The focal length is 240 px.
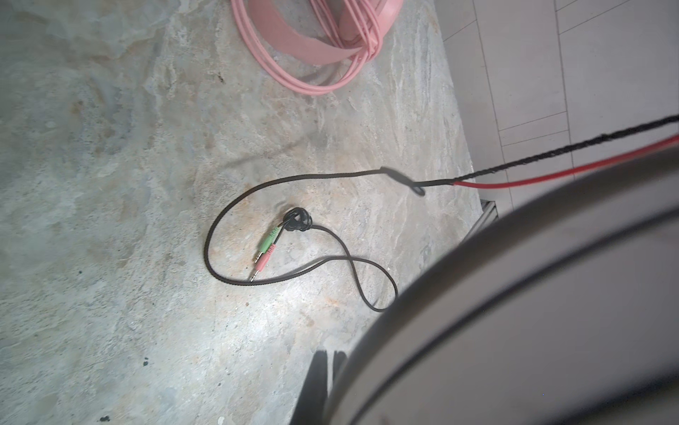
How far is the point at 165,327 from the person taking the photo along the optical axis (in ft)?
0.757

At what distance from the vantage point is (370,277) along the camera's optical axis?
393 mm

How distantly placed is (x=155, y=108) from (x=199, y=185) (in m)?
0.076

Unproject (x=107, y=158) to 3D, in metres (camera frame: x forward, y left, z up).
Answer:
(0.207, 0.192, 0.055)

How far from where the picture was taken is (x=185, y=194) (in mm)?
241

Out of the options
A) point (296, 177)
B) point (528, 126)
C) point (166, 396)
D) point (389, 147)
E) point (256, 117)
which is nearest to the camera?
point (166, 396)

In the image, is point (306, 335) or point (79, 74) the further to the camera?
point (306, 335)

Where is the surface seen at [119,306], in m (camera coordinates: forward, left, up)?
(0.211, 0.185, -0.067)

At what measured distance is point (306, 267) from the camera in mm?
323

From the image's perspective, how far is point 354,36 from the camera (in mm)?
318

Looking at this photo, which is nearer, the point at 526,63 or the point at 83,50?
the point at 83,50

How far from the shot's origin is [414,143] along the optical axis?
0.466m

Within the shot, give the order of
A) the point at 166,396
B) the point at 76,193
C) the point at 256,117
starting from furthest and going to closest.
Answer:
the point at 256,117 → the point at 166,396 → the point at 76,193

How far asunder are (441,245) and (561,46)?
42.4 centimetres

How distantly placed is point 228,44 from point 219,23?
2.0cm

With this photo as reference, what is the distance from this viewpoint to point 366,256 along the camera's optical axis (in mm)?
389

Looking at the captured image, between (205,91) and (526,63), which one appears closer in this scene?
(205,91)

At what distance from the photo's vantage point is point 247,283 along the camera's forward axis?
272 mm

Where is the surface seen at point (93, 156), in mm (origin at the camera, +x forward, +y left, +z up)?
(202, 200, 56)

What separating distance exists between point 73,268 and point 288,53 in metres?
0.304

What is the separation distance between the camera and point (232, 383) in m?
0.267

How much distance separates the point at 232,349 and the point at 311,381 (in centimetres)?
23.1

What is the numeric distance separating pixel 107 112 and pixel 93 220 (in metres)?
0.089
